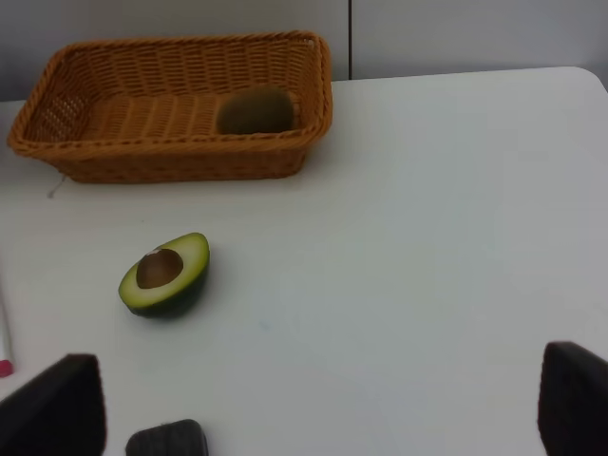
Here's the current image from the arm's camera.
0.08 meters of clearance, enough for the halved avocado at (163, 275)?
yes
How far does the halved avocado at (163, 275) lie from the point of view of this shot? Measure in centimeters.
43.7
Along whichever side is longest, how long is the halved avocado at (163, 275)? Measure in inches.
3.0
